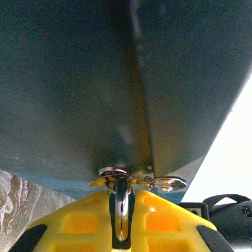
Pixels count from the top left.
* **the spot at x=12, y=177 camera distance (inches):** 4.0
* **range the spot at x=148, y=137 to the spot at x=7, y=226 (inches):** 3.4
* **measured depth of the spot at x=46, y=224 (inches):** 2.4
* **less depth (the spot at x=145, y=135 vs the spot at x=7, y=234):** spot at x=145, y=135
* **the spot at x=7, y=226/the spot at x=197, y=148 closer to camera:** spot at x=197, y=148
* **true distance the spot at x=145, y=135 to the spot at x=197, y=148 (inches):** 0.8
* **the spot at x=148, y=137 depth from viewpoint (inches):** 2.5
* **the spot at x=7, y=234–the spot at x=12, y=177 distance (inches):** 1.1
